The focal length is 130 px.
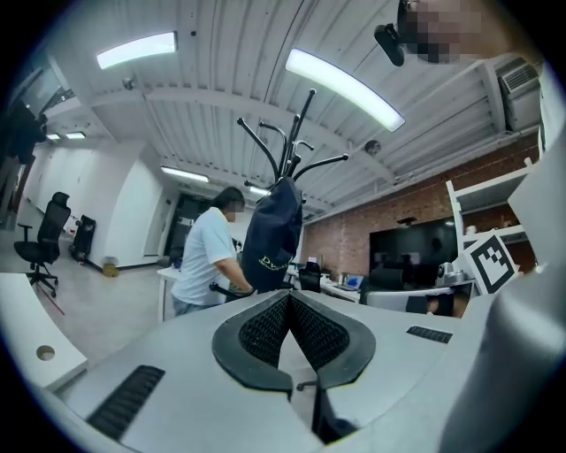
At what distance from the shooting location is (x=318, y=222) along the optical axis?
4.309 metres

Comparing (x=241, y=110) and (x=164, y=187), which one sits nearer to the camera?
(x=241, y=110)

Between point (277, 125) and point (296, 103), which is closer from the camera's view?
point (296, 103)

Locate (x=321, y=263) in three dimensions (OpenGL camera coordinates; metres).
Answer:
(0.825, -0.881, -3.002)

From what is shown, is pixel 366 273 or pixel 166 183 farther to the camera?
pixel 166 183

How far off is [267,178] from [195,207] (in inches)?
111.45

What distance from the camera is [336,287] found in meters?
2.094

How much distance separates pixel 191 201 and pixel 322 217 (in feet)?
14.347

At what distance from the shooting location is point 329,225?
147.20 inches

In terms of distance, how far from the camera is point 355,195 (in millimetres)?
3118

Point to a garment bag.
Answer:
[271, 231]

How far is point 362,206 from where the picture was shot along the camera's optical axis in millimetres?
2747

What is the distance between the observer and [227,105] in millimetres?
1233

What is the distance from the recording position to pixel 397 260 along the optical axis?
56.33 inches

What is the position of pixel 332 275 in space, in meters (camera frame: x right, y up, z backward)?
(1.151, -1.233, -3.077)

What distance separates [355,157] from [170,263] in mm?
2818

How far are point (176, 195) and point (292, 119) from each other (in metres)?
4.483

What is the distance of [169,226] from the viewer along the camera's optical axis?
3.680m
